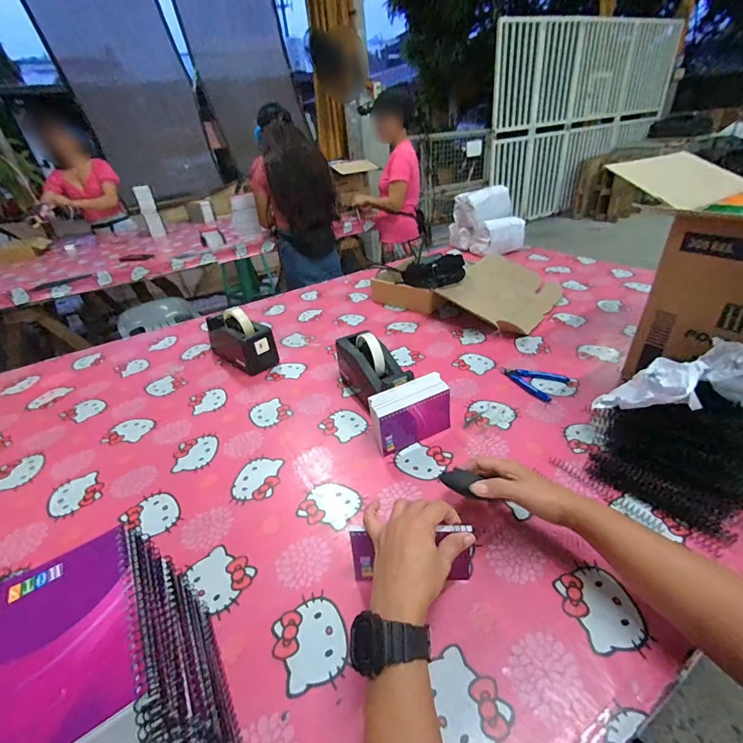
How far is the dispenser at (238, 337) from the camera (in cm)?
87.4
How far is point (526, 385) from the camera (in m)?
0.72
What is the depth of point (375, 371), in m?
0.66
